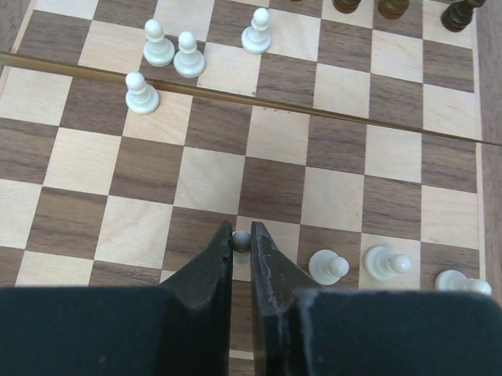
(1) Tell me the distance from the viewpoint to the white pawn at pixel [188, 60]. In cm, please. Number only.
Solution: 17
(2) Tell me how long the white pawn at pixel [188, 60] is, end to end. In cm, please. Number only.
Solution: 2
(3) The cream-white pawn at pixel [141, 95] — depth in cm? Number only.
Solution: 16
